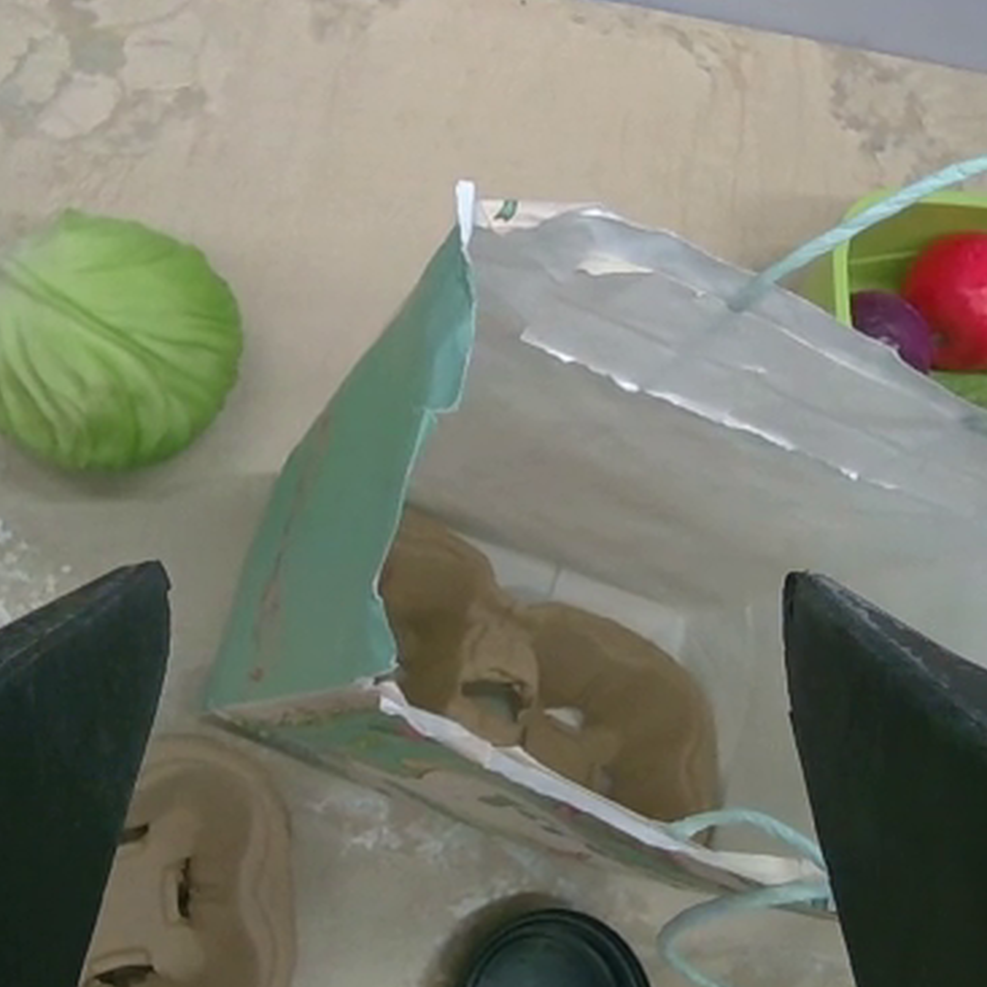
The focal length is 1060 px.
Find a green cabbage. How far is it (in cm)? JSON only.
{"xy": [101, 343], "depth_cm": 36.8}
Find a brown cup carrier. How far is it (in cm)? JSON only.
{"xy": [556, 680], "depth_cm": 46.2}
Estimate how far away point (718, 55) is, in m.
0.661
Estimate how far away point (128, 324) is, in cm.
37.3
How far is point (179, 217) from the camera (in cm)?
48.2
